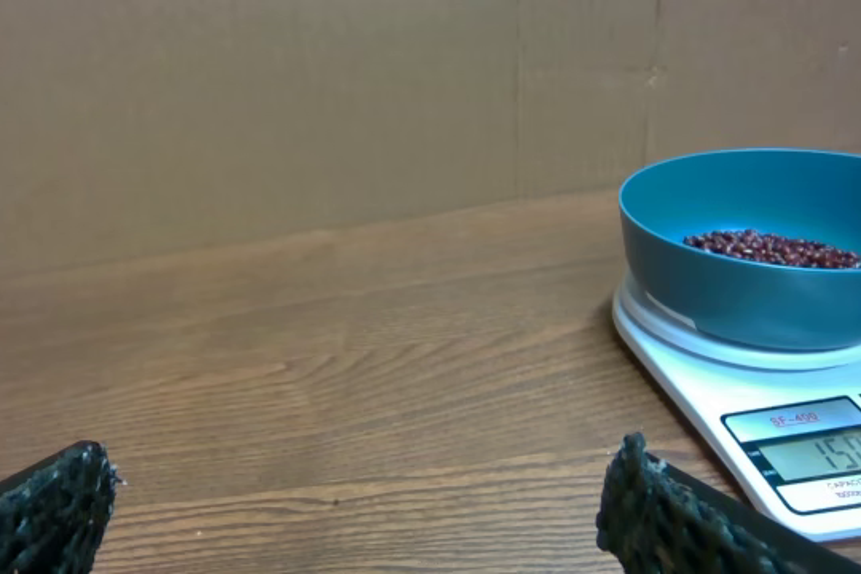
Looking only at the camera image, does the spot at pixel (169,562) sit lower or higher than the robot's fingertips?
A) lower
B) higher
A
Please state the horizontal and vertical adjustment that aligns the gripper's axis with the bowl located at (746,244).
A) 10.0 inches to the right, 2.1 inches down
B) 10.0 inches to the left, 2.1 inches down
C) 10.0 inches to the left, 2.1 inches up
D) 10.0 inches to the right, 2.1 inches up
A
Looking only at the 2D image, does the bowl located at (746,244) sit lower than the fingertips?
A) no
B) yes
A
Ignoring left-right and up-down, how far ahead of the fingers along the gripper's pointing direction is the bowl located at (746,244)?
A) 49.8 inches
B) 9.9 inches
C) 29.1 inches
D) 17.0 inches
B
